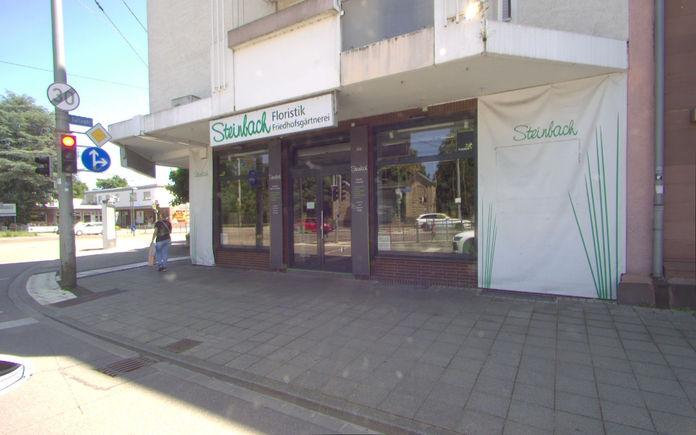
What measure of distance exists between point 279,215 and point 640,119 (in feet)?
22.5

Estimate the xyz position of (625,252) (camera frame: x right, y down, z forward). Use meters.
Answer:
(4.08, 0.41, 5.24)

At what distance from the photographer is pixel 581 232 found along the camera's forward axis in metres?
5.53

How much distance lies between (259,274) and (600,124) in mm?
7227

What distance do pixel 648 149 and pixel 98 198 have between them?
277ft

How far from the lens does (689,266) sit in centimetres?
486

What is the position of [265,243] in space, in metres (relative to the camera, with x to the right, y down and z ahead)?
(-2.16, 0.49, 9.21)

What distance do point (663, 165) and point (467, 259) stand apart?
119 inches

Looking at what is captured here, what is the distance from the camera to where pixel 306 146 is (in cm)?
845

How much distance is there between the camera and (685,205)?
490cm

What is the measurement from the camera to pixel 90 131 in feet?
27.2

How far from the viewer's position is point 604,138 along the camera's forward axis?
535 cm

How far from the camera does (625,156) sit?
5212 mm

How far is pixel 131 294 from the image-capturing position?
707cm

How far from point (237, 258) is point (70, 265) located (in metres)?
3.63

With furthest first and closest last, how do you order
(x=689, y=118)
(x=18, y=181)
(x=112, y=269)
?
1. (x=18, y=181)
2. (x=112, y=269)
3. (x=689, y=118)

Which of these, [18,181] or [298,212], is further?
[18,181]

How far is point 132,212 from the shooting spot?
6538 cm

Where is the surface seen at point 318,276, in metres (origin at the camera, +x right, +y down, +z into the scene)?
(-0.67, 1.12, 8.01)

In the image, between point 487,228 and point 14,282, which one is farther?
point 14,282

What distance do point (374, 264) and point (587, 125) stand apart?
4.32 m

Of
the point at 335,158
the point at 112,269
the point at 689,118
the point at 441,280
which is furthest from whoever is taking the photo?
the point at 112,269

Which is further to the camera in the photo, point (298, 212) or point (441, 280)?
point (298, 212)
